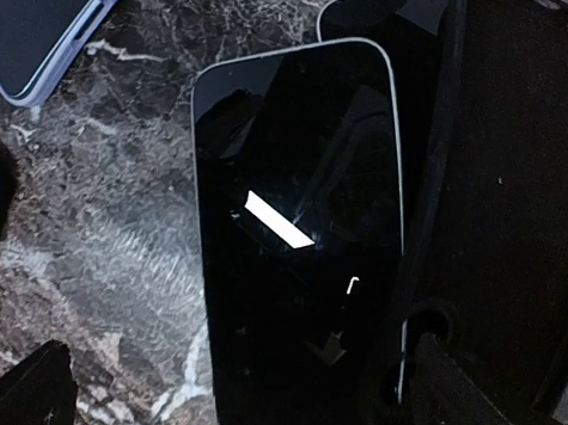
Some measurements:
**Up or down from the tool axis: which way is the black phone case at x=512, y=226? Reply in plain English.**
To aim directly at the black phone case at x=512, y=226, the end effector must shift, in its own frame, up.

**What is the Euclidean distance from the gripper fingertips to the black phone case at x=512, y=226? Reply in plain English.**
The gap between the jaw tips and the black phone case at x=512, y=226 is about 91 mm.

